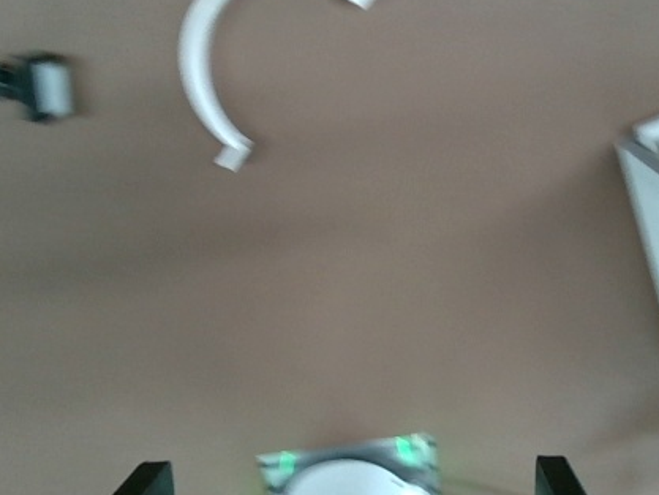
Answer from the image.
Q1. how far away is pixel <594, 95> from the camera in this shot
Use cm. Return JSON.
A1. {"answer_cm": 50.7}

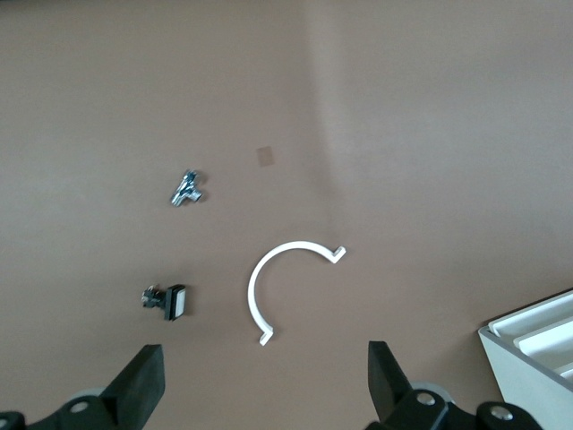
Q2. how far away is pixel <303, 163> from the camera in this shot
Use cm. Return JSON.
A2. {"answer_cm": 55.4}

